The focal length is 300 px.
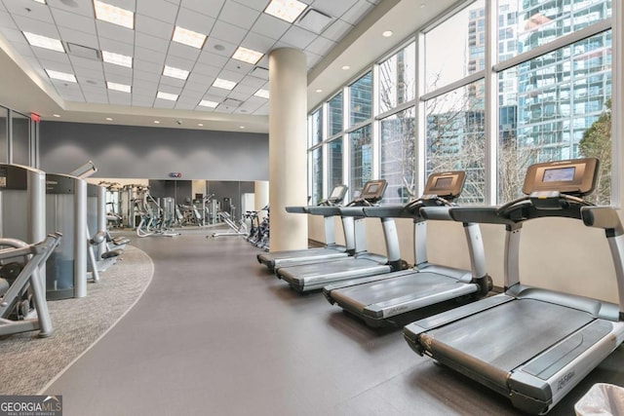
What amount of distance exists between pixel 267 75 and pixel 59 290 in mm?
5863

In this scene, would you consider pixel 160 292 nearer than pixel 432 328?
No

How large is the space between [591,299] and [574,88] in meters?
2.10

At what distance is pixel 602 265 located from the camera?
2.60m

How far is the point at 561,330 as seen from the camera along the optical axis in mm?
1934

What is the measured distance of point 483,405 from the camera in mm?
1548

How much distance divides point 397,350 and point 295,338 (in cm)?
75

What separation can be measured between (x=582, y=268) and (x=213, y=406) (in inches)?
126

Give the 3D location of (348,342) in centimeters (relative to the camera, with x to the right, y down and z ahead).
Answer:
(27, 100, 224)

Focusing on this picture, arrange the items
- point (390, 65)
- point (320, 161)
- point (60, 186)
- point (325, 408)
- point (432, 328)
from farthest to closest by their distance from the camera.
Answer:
point (320, 161)
point (390, 65)
point (60, 186)
point (432, 328)
point (325, 408)

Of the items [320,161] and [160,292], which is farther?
[320,161]

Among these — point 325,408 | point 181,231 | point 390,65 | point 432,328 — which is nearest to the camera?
point 325,408

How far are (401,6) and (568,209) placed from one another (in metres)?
3.56

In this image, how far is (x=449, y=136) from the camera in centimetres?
439

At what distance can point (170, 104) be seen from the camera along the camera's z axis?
929cm

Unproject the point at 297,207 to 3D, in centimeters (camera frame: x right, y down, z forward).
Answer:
(-24, -2, 506)

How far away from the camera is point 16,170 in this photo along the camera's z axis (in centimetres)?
271

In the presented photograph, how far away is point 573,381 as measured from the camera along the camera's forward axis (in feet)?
4.96

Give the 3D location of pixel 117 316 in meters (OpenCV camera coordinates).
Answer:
(-1.79, 1.00, 2.78)

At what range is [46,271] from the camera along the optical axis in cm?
317

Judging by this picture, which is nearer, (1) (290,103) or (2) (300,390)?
(2) (300,390)

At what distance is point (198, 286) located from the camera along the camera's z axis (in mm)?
3783

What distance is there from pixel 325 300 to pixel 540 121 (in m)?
3.05
